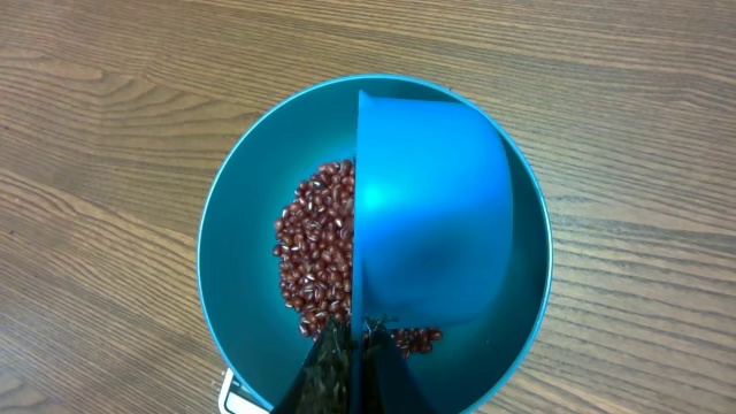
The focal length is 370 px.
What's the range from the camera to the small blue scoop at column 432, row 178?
10.1 cm
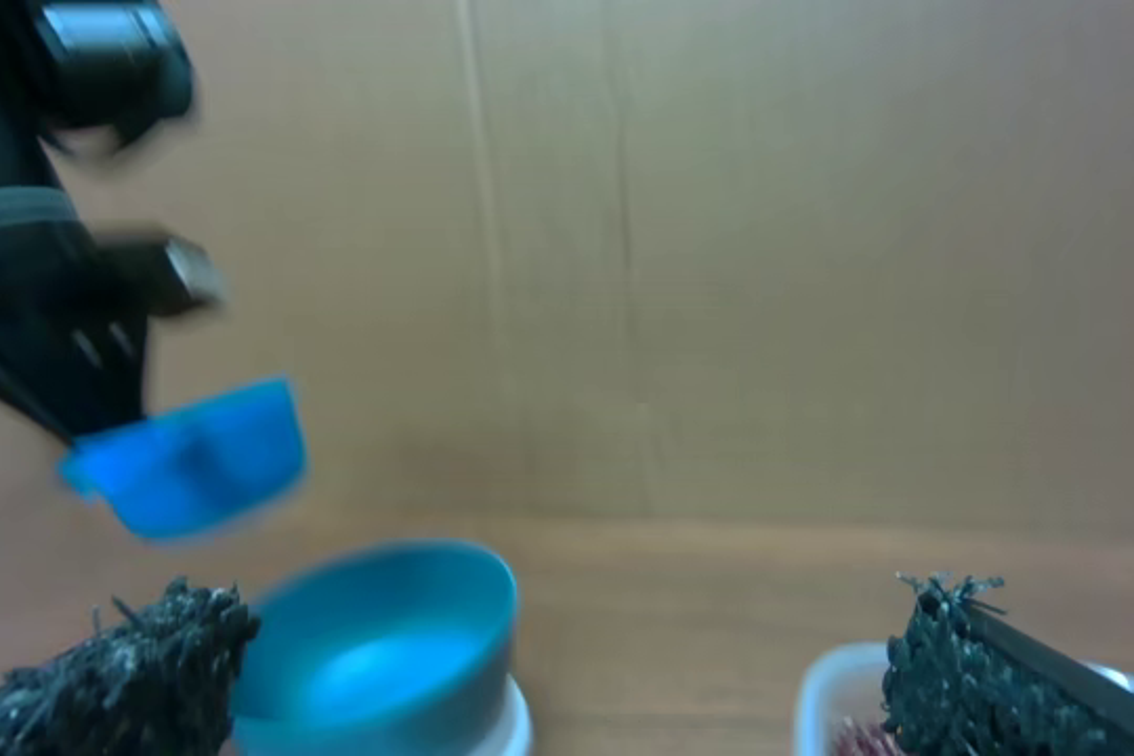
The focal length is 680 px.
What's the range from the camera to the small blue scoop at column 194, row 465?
26.4 cm
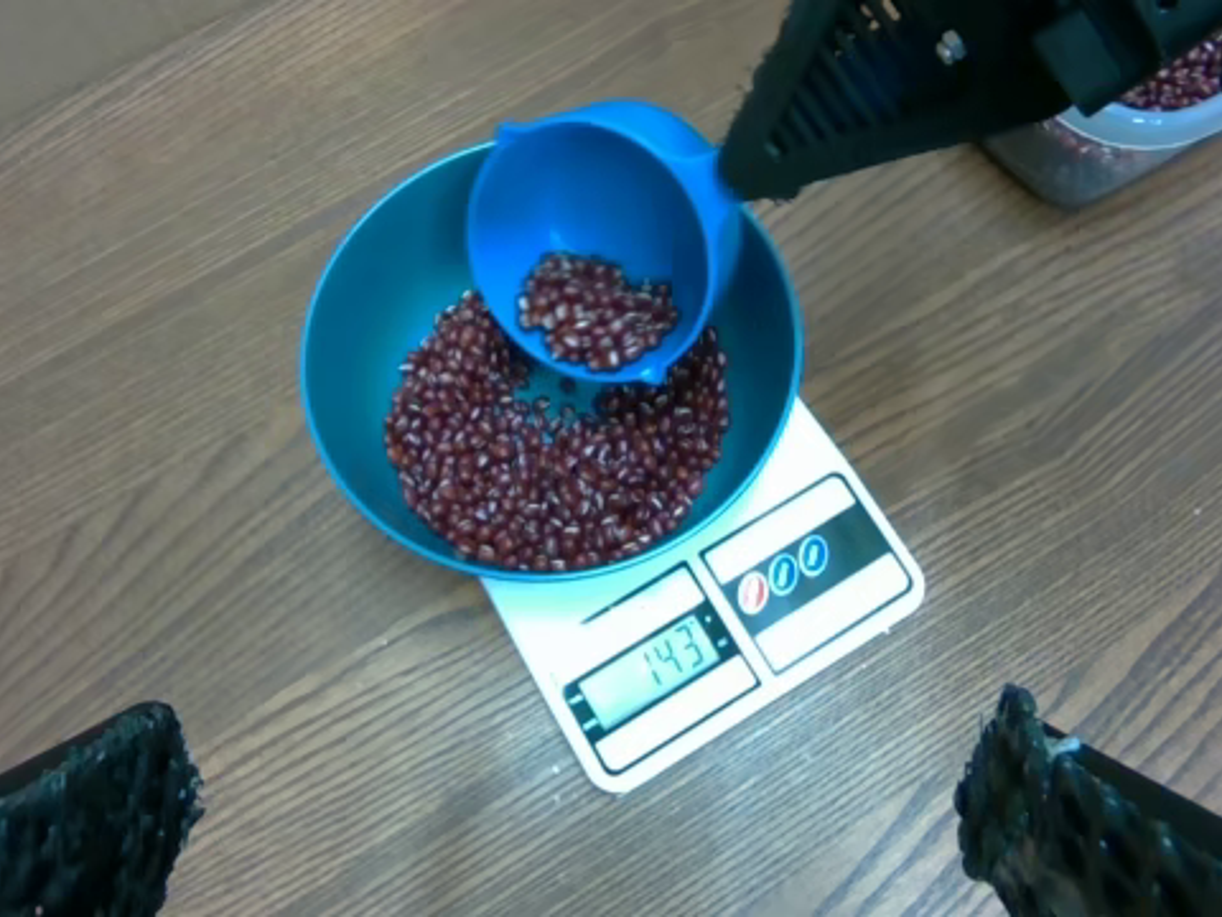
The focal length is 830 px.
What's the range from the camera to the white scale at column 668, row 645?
32.0 cm
